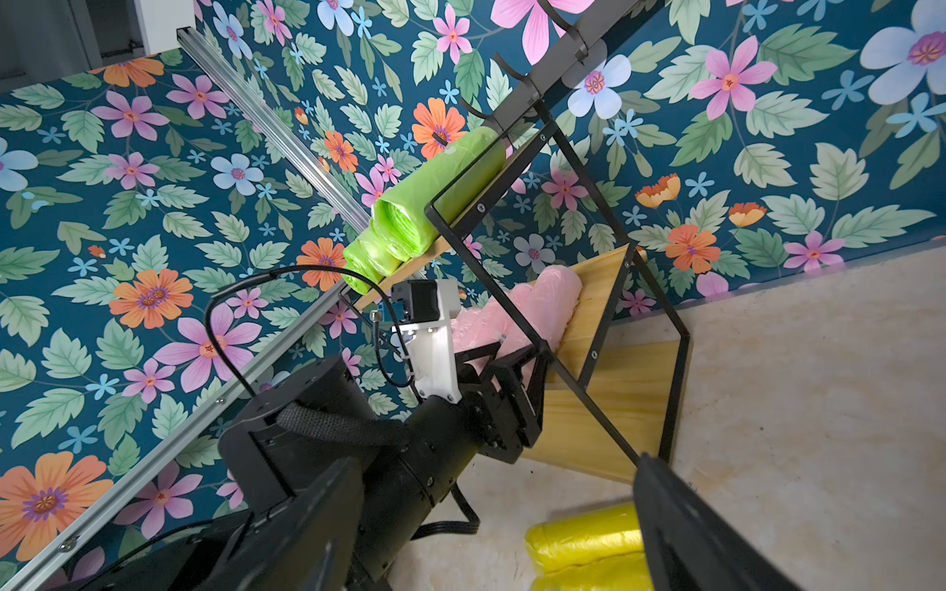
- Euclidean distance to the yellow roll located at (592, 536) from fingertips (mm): 314
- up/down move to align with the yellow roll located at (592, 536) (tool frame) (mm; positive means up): -267
